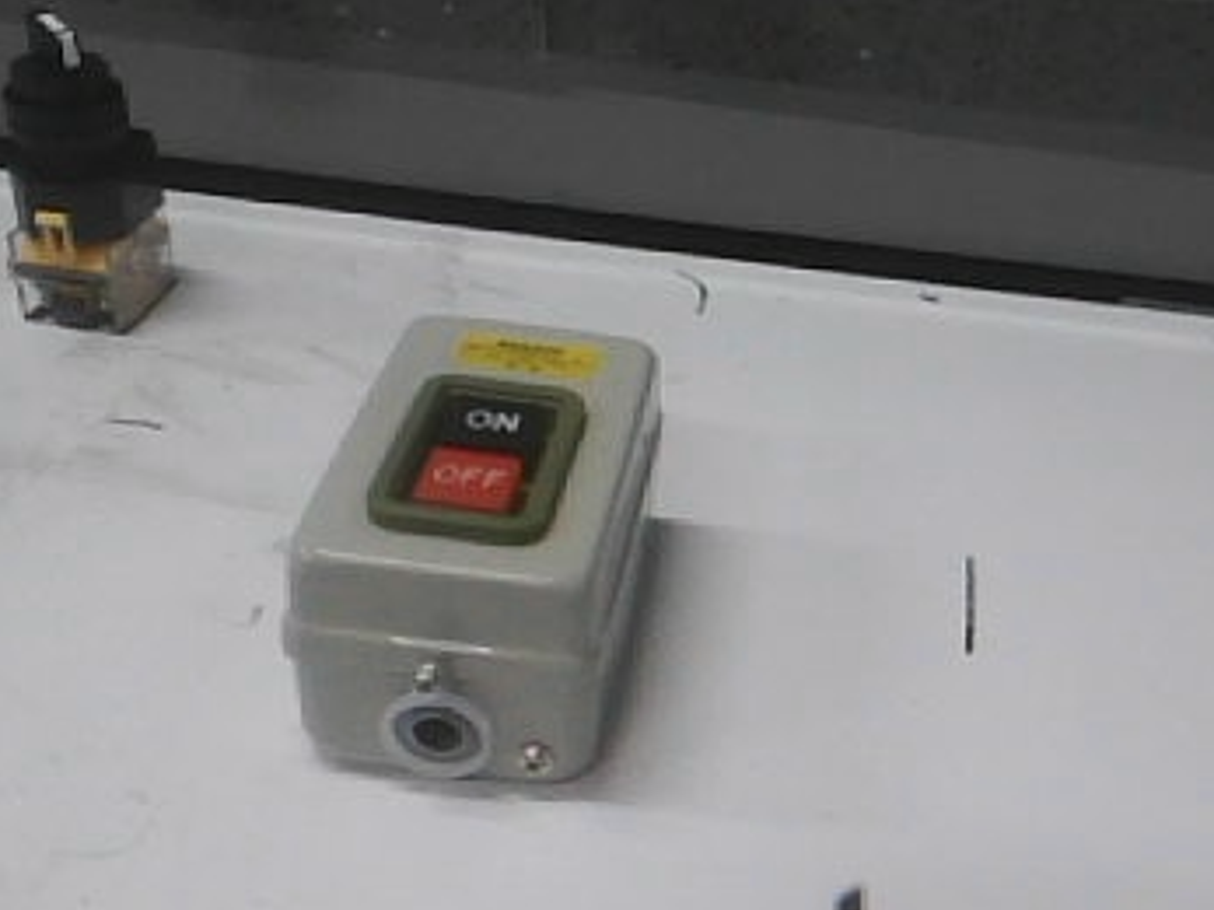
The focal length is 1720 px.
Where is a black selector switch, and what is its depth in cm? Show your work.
Pixel: (82, 169)
Endpoints: (81, 38), (93, 325)
Size in pixels = sqrt((93 - 81)^2 + (325 - 38)^2) = 287 px
Actual size ≈ 7.1 cm
Distance = focal length * actual size / size in pixels = 1720 * 7.1 / 287 = 42.6 cm
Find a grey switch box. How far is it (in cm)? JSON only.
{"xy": [474, 544], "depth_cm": 31.4}
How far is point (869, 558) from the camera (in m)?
0.412
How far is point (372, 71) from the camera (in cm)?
50.6
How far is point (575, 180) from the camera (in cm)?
53.0
